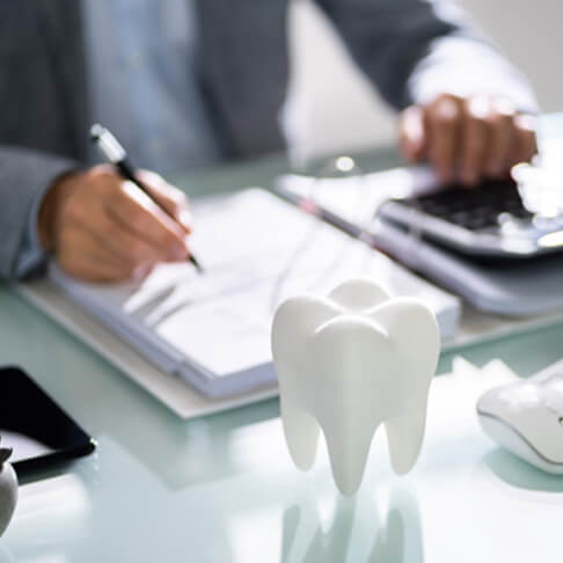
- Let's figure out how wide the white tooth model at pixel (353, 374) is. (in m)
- roughly 0.079m
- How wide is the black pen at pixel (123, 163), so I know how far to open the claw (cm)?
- roughly 0.9cm
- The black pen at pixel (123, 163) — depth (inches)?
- roughly 38.4in
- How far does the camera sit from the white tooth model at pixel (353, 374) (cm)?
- roughly 71.2cm
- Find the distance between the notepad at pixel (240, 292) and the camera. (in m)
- roughly 0.924m
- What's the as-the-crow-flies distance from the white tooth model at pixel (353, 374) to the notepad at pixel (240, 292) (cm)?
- roughly 22.5cm
